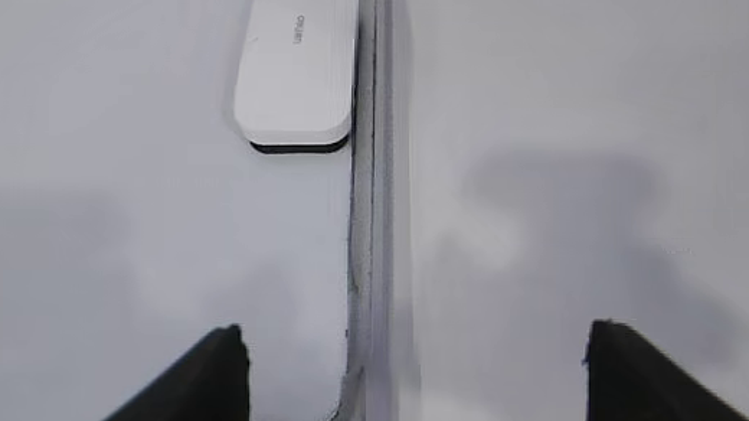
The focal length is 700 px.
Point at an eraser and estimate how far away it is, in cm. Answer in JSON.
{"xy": [298, 58], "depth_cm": 37.9}
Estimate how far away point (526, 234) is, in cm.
35.1
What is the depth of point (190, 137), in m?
0.382
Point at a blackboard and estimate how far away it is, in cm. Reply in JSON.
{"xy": [102, 117], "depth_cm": 39.1}
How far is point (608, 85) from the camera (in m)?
0.411
